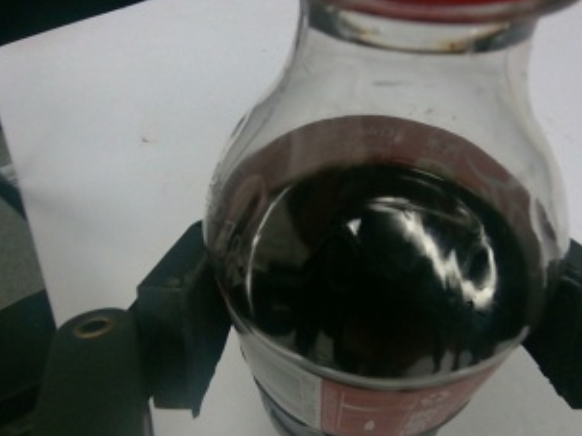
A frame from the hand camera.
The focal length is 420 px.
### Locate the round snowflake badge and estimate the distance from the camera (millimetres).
I can't spot any round snowflake badge.

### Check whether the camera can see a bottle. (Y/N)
Y

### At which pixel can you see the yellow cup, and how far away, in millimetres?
I can't answer that: there isn't a yellow cup in the photo.

